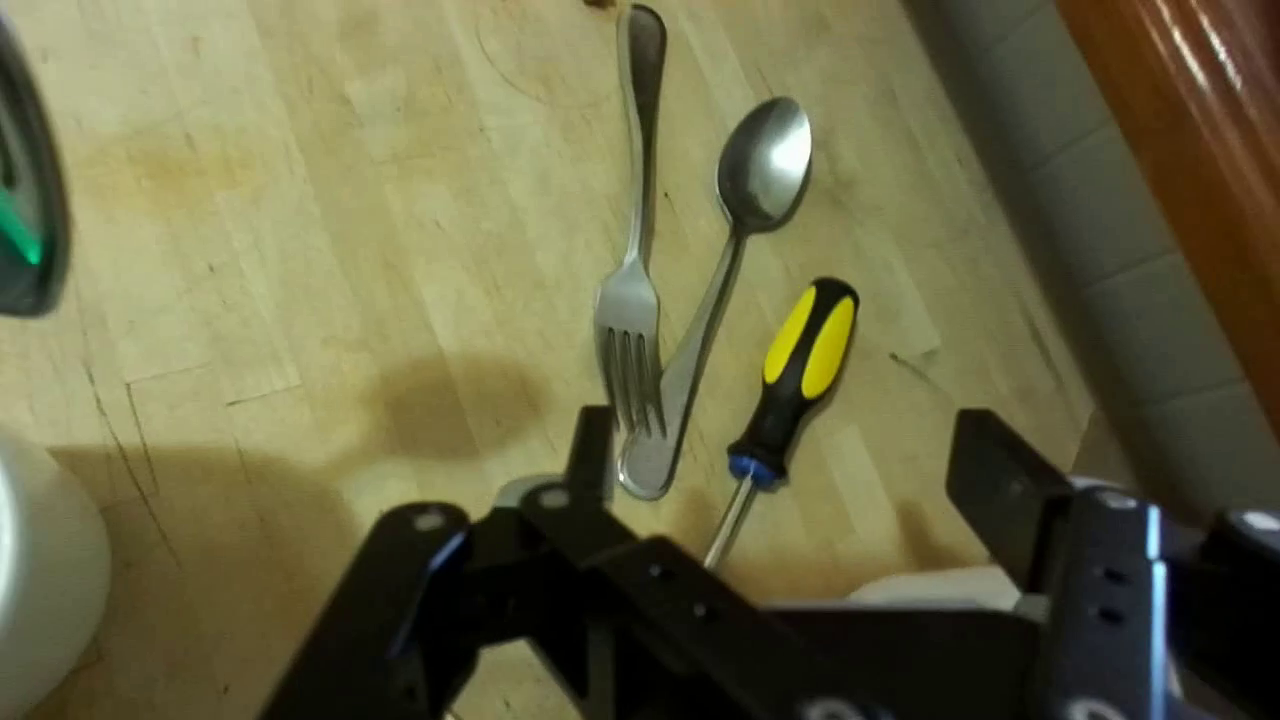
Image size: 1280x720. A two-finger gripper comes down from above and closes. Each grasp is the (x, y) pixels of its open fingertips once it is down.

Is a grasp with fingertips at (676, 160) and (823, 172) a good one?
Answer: Yes

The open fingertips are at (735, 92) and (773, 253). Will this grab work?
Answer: Yes

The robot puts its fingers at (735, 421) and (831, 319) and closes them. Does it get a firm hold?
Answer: No

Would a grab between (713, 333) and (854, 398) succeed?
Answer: Yes

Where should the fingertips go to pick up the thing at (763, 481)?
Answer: [[731, 364], [826, 413]]

